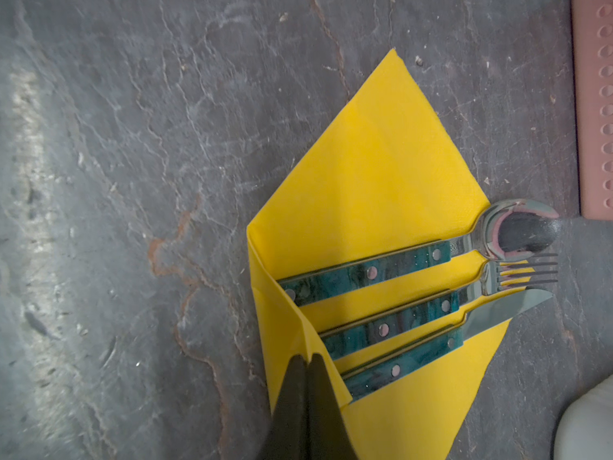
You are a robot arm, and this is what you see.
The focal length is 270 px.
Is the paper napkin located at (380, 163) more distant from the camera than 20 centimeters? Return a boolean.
false
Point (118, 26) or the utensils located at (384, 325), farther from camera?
The utensils located at (384, 325), I'd say.
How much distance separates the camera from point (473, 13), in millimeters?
181 millimeters.
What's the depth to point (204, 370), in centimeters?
Its depth is about 12 centimeters.
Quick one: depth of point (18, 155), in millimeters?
I'd say 89 millimeters.
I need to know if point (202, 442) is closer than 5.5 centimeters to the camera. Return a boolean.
false
